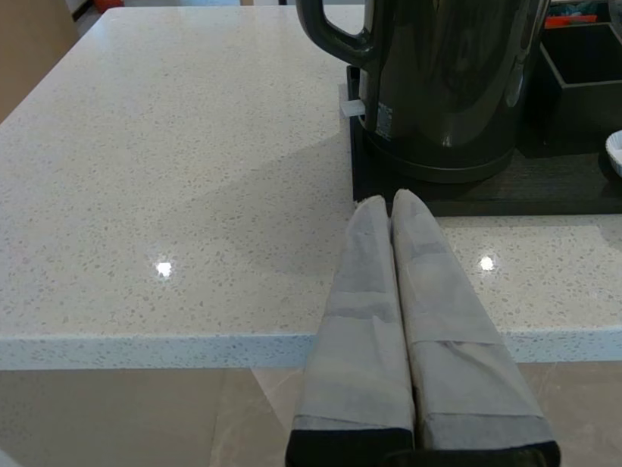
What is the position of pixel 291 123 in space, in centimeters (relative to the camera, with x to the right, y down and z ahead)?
(-2.0, -11.2, 50.6)

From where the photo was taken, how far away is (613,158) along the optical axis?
413 millimetres

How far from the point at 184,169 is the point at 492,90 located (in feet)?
0.889

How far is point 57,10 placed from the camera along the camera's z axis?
2.144 metres

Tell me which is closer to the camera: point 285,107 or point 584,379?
point 285,107

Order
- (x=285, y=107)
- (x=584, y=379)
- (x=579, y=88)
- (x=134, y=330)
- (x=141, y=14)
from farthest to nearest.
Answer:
(x=584, y=379)
(x=141, y=14)
(x=285, y=107)
(x=579, y=88)
(x=134, y=330)

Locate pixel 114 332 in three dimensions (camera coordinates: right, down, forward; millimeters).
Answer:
(-127, 64, 324)

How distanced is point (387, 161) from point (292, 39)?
13.32 inches

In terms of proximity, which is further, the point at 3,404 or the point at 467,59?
the point at 3,404

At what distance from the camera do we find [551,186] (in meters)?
0.408

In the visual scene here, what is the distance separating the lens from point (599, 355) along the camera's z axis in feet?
1.053

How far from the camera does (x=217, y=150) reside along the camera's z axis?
0.472 metres

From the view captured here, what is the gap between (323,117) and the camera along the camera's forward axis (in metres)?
0.512

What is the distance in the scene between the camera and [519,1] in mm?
311

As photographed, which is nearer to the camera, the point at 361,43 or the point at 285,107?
the point at 361,43

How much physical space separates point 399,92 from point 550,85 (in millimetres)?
159

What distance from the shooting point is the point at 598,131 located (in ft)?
1.415

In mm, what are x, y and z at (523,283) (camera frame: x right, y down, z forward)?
(152, 36, 340)

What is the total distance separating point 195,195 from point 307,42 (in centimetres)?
33.9

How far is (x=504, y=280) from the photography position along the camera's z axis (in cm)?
34.2

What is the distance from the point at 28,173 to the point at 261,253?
242 millimetres

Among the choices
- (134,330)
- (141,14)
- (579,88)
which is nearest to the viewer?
(134,330)

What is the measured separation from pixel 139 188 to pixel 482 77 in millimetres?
293
